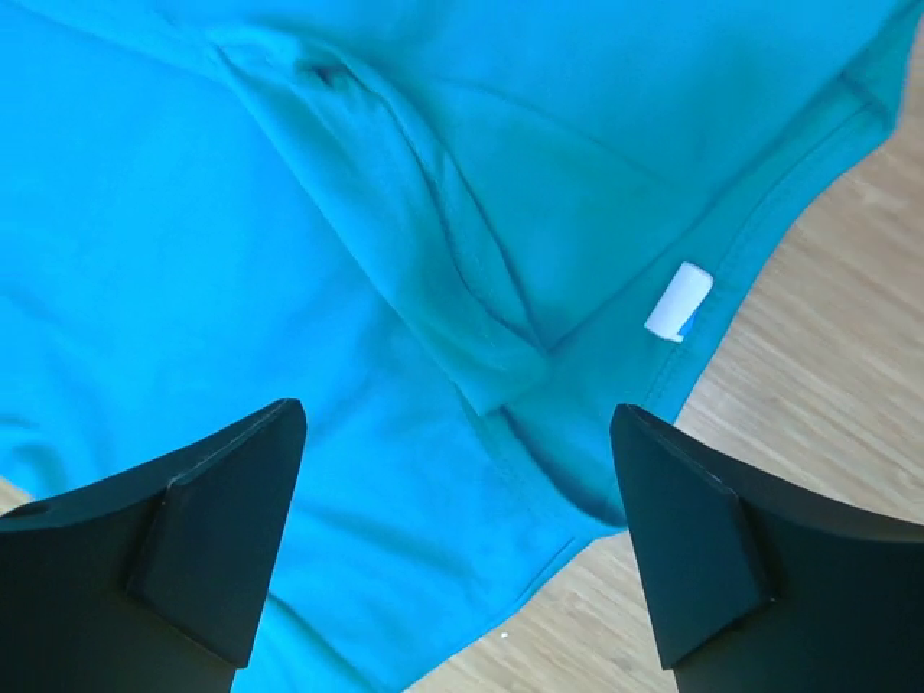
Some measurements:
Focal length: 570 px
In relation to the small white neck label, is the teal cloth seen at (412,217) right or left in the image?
left
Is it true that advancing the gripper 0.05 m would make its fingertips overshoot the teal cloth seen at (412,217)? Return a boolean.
false
